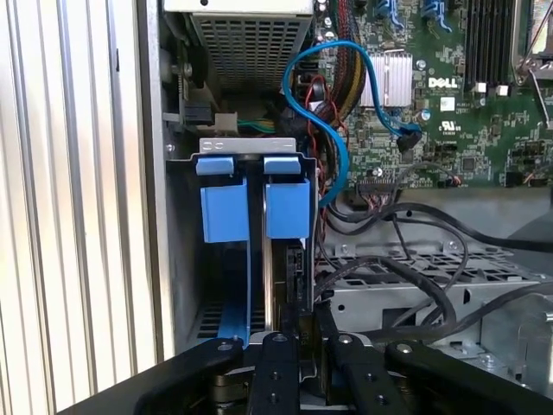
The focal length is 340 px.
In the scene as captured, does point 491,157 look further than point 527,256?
Yes

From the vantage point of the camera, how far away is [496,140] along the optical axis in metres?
0.308

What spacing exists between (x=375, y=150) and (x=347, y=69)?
9.2 cm

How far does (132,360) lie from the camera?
0.316 m

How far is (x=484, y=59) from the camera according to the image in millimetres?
293

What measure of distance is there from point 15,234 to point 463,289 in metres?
0.363

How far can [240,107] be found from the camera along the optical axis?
282 mm

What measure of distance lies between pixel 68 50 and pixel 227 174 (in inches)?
8.90

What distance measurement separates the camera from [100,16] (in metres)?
0.284

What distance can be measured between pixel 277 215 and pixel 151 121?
0.225 ft

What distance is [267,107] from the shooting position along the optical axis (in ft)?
0.866

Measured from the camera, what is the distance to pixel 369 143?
29.7 cm

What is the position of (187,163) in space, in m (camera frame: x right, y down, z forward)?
(-0.041, -0.023, 0.159)

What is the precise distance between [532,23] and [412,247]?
0.723 feet

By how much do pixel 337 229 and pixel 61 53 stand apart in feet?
0.919

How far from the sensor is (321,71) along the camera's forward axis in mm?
275

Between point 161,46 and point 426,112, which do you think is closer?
point 161,46

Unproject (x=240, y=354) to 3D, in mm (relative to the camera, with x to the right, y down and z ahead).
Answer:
(-11, 42, 102)

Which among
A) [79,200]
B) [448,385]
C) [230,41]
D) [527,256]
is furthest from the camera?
[79,200]

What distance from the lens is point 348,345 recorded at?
106mm

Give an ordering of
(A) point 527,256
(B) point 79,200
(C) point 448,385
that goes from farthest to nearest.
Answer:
(B) point 79,200 → (A) point 527,256 → (C) point 448,385

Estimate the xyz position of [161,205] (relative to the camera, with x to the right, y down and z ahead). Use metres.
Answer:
(-0.049, -0.003, 0.146)

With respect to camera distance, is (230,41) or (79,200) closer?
(230,41)
